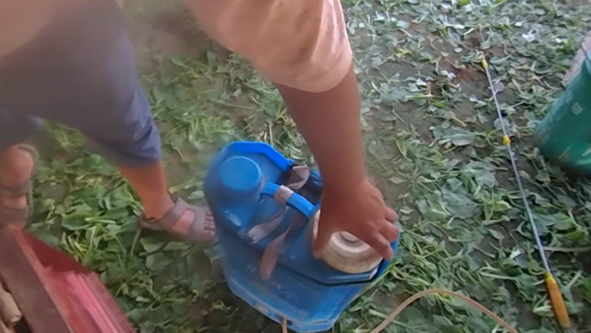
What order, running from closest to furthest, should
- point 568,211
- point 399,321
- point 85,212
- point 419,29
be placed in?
1. point 399,321
2. point 85,212
3. point 568,211
4. point 419,29

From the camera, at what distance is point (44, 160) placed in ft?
3.881

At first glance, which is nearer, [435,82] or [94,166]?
[94,166]

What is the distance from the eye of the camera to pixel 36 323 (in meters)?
0.439

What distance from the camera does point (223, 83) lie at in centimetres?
133.7

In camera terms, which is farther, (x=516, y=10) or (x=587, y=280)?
(x=516, y=10)

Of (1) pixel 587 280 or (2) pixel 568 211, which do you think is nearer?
(1) pixel 587 280

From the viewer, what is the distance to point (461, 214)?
1.128m

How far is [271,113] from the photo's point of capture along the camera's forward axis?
1325mm

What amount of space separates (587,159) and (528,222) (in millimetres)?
298

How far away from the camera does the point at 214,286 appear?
96.2cm

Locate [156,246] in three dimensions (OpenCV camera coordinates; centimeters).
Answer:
(-41.1, 23.6, 100.1)

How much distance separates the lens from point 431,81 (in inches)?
61.19

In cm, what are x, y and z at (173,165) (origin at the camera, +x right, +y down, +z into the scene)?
(-44.0, -0.4, 121.2)

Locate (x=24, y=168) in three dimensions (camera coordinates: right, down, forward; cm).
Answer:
(-83.0, 0.7, 101.8)

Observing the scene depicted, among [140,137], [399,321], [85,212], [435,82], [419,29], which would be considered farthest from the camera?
[419,29]

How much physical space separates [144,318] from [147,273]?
0.512ft

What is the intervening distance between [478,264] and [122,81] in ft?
3.507

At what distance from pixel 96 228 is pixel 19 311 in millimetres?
646

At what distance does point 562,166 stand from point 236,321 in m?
1.245

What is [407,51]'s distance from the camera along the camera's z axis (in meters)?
1.652

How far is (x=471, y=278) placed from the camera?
3.358 ft

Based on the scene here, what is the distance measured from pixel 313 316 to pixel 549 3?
2100mm
